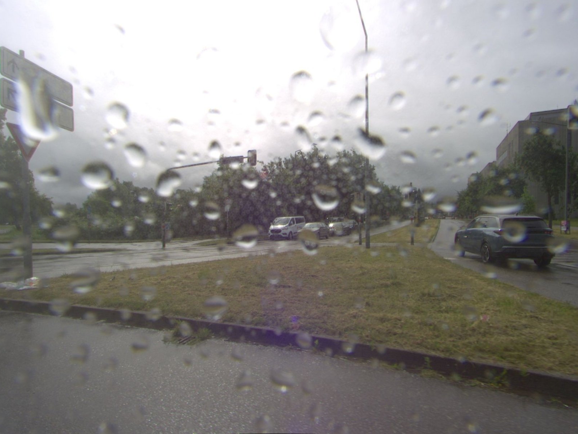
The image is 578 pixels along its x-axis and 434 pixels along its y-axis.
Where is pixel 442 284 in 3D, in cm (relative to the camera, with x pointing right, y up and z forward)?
(309, -132, 727)

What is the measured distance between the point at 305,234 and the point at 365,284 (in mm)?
21163

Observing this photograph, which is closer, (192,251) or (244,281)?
(244,281)

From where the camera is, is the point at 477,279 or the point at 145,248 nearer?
the point at 477,279

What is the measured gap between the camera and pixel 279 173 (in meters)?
38.1

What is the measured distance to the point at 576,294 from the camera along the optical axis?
7.59 meters

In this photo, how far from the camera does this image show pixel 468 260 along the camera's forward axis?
13.9 meters

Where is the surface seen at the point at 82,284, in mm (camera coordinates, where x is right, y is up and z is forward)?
(-4473, -1396, 7477)

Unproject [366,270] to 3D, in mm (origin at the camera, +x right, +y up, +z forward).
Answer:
(2005, -1331, 9225)

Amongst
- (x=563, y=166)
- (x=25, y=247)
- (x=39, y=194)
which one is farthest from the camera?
(x=39, y=194)

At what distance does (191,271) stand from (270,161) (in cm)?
3034

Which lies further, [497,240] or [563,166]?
[563,166]

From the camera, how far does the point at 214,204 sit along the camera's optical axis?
134ft

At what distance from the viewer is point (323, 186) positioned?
48.4 meters

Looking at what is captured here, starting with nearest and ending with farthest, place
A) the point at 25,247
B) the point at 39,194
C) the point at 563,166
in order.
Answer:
the point at 25,247 < the point at 563,166 < the point at 39,194

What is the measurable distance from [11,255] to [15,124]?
16.0 metres

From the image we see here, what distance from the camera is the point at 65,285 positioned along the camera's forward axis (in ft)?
24.4

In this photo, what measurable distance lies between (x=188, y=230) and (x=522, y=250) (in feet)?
97.3

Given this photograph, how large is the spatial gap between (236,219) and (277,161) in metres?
7.92

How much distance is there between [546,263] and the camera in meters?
11.8

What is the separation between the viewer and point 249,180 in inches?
1436

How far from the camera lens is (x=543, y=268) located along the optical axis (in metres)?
11.4

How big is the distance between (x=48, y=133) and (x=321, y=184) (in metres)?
38.9
